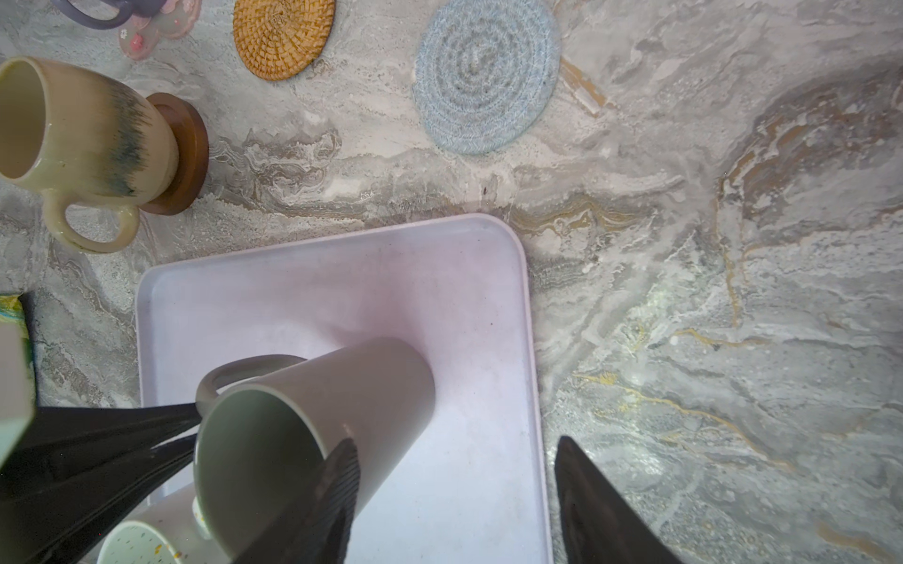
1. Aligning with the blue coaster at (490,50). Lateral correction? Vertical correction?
The offset is 2.5 centimetres right and 12.0 centimetres up.
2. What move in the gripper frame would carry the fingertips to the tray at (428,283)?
The hand-frame displacement from the fingertips to the tray at (428,283) is 1.9 centimetres left, 2.1 centimetres down and 14.5 centimetres forward.
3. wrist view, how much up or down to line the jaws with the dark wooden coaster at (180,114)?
Looks like 8.2 centimetres up.
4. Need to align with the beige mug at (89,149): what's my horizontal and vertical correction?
26.9 centimetres left and 6.2 centimetres up in the gripper's frame.
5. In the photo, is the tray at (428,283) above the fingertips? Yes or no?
Yes.
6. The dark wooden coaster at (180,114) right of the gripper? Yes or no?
No
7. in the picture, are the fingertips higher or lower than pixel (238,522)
The fingertips are higher in the picture.
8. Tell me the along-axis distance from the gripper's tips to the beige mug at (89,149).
Approximately 18.3 centimetres.
